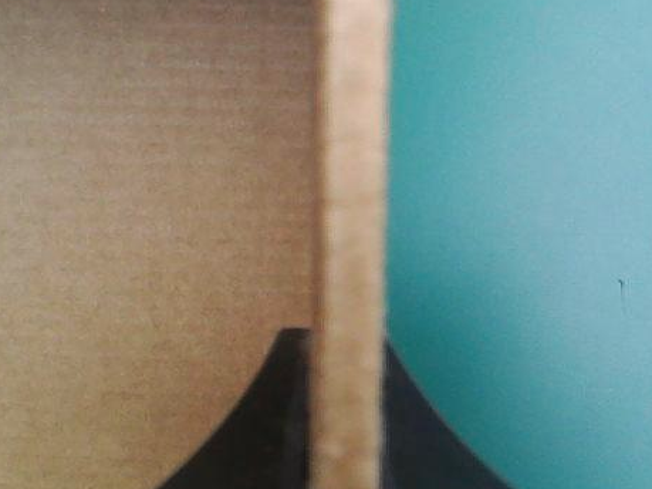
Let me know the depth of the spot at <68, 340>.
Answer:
16.3 cm.
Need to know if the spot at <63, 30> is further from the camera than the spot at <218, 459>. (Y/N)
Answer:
Y.
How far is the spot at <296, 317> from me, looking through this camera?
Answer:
16.2 cm.
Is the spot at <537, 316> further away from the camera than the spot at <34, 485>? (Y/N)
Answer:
Y.
